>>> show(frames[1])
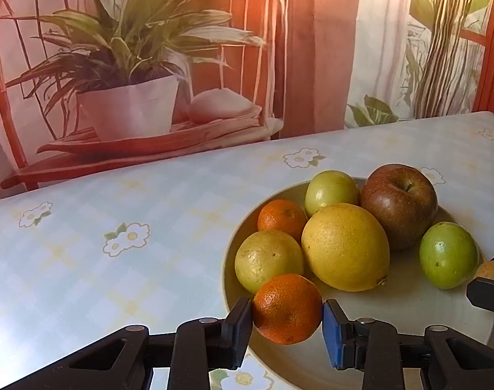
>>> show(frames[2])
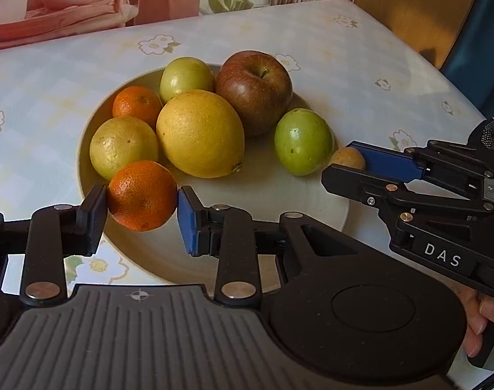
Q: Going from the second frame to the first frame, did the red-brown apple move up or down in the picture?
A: down
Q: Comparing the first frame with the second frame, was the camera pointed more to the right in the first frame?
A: no
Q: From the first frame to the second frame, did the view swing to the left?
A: no
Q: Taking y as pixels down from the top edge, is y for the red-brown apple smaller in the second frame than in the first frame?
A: yes
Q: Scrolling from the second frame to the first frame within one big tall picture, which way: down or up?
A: up
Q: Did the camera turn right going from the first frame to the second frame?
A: yes
